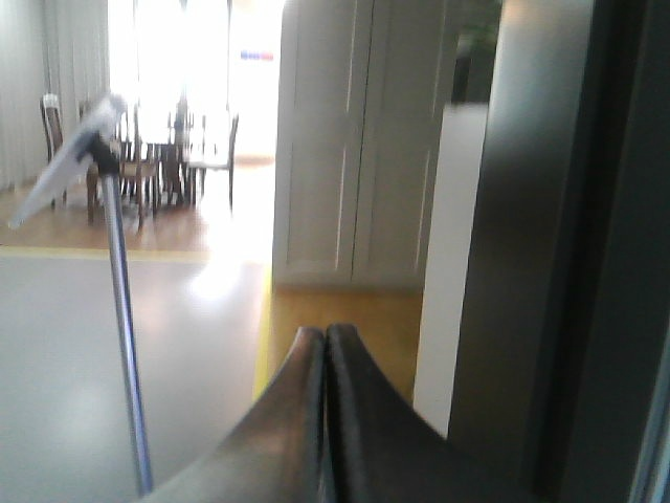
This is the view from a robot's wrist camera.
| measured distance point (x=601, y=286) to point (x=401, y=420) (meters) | 0.23 |
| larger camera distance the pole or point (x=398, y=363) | point (x=398, y=363) |
